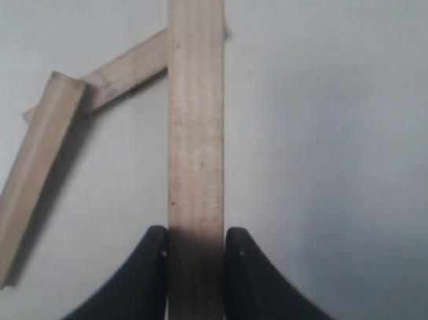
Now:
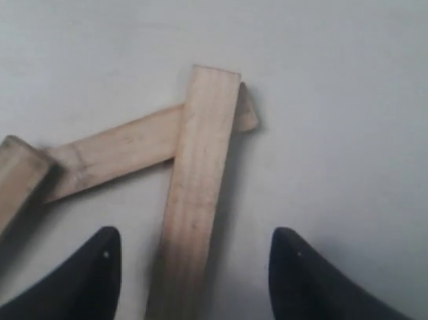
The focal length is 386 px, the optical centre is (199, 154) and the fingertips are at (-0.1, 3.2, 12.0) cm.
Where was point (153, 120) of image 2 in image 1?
[150, 40]
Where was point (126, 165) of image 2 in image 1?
[137, 78]
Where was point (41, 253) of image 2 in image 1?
[89, 157]
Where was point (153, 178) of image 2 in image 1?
[162, 82]
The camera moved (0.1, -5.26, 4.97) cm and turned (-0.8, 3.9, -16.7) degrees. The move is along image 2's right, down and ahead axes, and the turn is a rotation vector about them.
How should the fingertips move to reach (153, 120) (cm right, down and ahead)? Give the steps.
In image 1: (150, 40)
Lens distortion: small
Corrected for the turn = (150, 40) rotated by (0.8, -3.9, 16.7) degrees = (159, 20)
Disparity in y = 20 - 120 = -100 px
Pixels from centre = 20 - 154 = -134 px
Depth = (focal length × move down - pixels from centre × move ahead) / disparity = (386 × (-5.26) - (-134) × 4.97) / (-100) = (-2030.36 - (-665.98)) / (-100) = -1364.38 / (-100) = 13.6 cm
Right of the camera = (x - centre x) × depth / focal length = (153 - 199) × 13.6 / 386 = -1.6 cm
Down from the camera = (y - centre y) × depth / focal length = (120 - 154) × 13.6 / 386 = -1.2 cm
From the fingertips = (right, down, depth) - fingertips = (-1.6, -1.2, 13.6) - (-0.1, 3.2, 12.0) = (-1.5, -4.4, 1.6) cm
Would closing now pinch that exact spot? no
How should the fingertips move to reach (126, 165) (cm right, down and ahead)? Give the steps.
In image 1: (137, 78)
Lens distortion: small
Corrected for the turn = (137, 78) rotated by (0.8, -3.9, 16.7) degrees = (136, 53)
Disparity in y = 53 - 165 = -112 px
Pixels from centre = 53 - 154 = -101 px
Depth = (focal length × move down - pixels from centre × move ahead) / disparity = (386 × (-5.26) - (-101) × 4.97) / (-112) = (-2030.36 - (-501.97)) / (-112) = -1528.39 / (-112) = 13.6 cm
Right of the camera = (x - centre x) × depth / focal length = (126 - 199) × 13.6 / 386 = -2.6 cm
Down from the camera = (y - centre y) × depth / focal length = (165 - 154) × 13.6 / 386 = 0.4 cm
From the fingertips = (right, down, depth) - fingertips = (-2.6, 0.4, 13.6) - (-0.1, 3.2, 12.0) = (-2.5, -2.8, 1.6) cm
Would closing now pinch that exact spot? no
